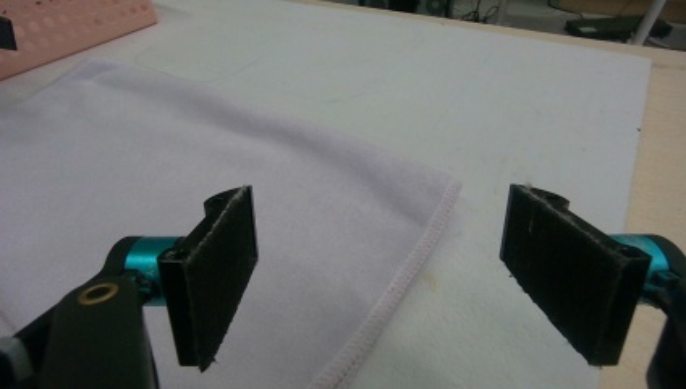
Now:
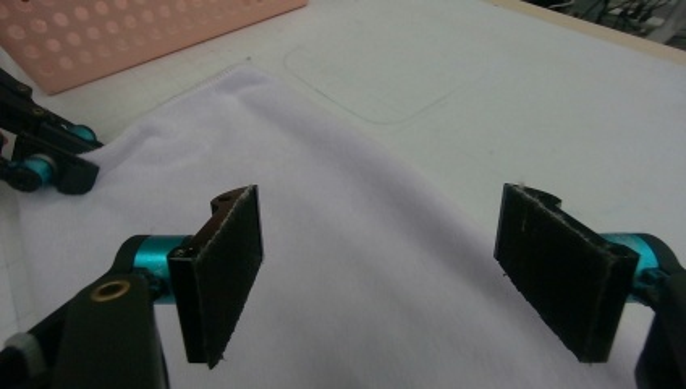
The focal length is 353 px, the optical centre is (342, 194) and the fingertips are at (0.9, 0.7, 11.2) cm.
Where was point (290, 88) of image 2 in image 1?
[138, 71]
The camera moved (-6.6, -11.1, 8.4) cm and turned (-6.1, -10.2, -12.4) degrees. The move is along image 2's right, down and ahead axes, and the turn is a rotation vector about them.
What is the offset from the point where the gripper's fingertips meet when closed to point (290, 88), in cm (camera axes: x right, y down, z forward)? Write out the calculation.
In image 1: (138, 71)
Lens distortion: small
Corrected for the turn = (138, 71) rotated by (6.1, 10.2, 12.4) degrees = (240, 5)
Parallax in y = 5 - 88 = -83 px
Pixels from centre = 5 - 194 = -189 px
Depth = (focal length × move down - pixels from centre × move ahead) / parallax = (353 × (-11.1) - (-189) × 8.4) / (-83) = (-3918.3 - (-1587.6)) / (-83) = -2330.7 / (-83) = 28.1 cm
Right of the camera = (x - centre x) × depth / focal length = (290 - 342) × 28.1 / 353 = -4.1 cm
Down from the camera = (y - centre y) × depth / focal length = (88 - 194) × 28.1 / 353 = -8.4 cm
From the fingertips = (right, down, depth) - fingertips = (-4.1, -8.4, 28.1) - (0.9, 0.7, 11.2) = (-5.0, -9.1, 16.9) cm
Between the fingers? no
